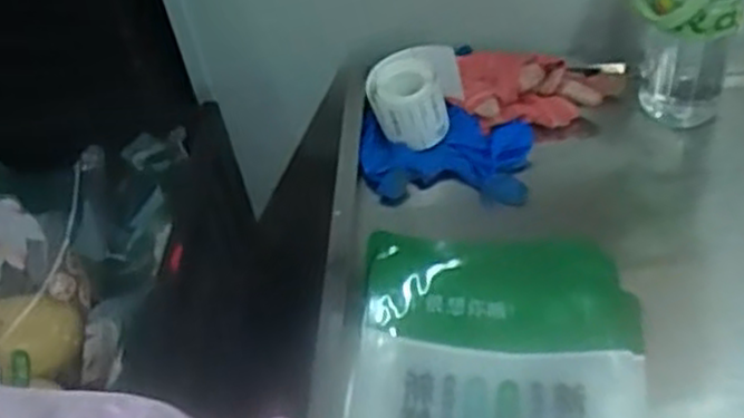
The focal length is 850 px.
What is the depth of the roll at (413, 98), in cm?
80.8
